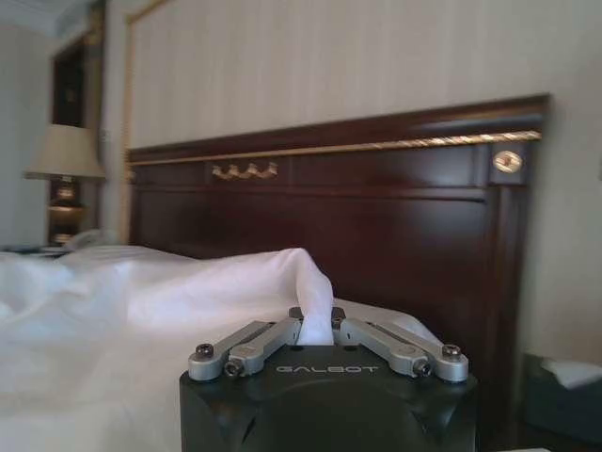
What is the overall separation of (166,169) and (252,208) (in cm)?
65.2

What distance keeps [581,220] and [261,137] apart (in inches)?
38.02

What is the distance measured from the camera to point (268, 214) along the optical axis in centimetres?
133.6

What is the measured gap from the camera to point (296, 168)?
1237 mm

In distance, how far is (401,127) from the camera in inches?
37.98

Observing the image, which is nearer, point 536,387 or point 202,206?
point 536,387

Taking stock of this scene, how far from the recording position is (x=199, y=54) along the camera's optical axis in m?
1.696

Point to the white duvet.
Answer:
[301,282]

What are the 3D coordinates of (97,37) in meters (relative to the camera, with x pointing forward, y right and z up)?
(2.451, -1.337, 1.288)

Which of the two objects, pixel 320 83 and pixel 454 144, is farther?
pixel 320 83

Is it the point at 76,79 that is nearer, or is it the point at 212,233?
the point at 212,233

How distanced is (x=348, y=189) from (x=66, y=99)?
123.90 inches

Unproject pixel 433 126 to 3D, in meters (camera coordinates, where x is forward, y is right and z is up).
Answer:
(0.906, 0.337, 0.253)

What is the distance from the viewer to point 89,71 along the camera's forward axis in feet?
8.322

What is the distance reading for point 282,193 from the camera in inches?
50.50

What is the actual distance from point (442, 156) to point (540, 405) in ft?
1.888

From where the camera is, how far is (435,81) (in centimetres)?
97.4

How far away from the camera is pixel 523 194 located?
0.795 meters
